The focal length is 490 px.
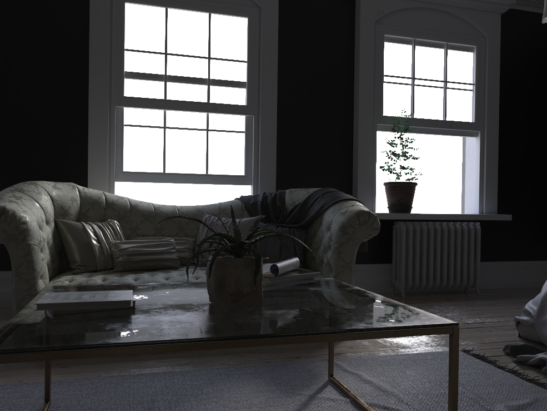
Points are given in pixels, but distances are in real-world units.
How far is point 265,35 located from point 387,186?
2.07 meters

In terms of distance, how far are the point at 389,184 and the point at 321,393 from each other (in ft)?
10.9

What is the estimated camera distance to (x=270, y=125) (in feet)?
16.8

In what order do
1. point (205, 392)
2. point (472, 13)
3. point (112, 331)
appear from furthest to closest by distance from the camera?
point (472, 13) → point (205, 392) → point (112, 331)

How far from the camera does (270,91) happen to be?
202 inches

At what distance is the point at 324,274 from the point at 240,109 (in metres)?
2.11

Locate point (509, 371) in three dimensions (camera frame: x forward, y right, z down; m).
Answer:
(2.87, 1.39, 0.98)

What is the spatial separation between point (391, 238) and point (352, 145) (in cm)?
116

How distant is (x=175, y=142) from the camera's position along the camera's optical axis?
4.97m

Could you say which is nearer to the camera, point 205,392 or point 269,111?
point 205,392

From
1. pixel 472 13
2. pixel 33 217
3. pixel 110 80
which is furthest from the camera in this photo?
pixel 472 13

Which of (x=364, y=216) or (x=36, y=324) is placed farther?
(x=364, y=216)

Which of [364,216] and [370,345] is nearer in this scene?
[370,345]

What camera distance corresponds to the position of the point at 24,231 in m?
3.12

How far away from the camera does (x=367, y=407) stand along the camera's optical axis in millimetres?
2250

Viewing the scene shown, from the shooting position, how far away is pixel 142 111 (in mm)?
4889

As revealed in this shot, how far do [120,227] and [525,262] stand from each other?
195 inches

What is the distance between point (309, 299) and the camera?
6.71 feet

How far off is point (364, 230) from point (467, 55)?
3313mm

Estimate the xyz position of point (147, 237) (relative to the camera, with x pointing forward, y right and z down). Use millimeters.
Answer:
(4129, -1056, 270)

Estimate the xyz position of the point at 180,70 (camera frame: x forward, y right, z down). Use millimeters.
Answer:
(4937, -924, -1344)

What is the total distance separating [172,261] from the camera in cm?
388

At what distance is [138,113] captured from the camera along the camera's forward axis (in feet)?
16.0
